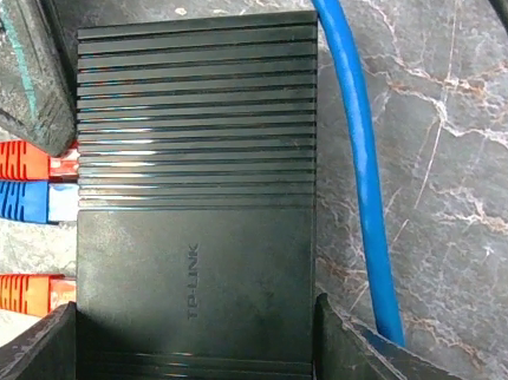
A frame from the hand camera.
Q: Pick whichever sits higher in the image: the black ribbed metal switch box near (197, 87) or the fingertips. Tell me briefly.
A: In the image, the black ribbed metal switch box near (197, 87) appears higher than the fingertips.
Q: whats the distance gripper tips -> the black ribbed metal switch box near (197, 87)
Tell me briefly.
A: 0.062 meters.
